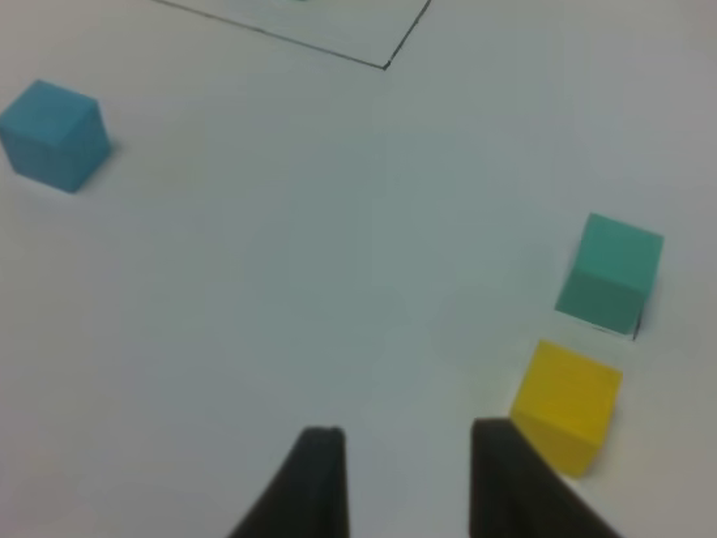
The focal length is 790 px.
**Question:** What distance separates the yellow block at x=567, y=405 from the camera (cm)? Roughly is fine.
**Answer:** 36 centimeters

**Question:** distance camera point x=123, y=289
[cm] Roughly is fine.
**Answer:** 43 centimeters

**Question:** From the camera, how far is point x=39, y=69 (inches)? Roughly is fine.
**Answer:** 21 inches

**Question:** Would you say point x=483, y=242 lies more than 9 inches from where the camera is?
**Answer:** yes

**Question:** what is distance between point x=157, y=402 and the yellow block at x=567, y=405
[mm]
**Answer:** 193 millimeters

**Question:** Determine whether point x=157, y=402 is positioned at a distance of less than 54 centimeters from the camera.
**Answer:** yes

